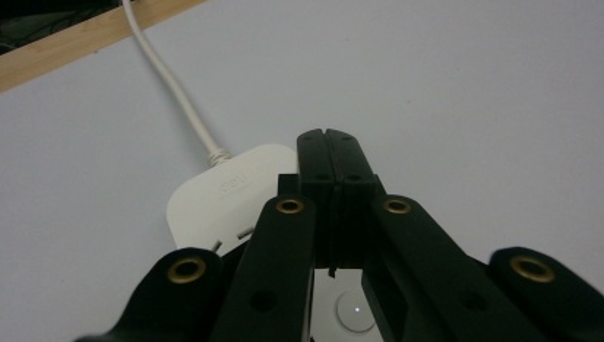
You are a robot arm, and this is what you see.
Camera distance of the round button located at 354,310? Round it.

Approximately 11cm.

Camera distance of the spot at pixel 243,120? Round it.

Approximately 22cm.

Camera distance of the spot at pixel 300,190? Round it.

Approximately 8cm.

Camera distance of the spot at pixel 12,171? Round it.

Approximately 21cm.

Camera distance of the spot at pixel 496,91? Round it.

Approximately 21cm.

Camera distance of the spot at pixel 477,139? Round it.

Approximately 19cm.

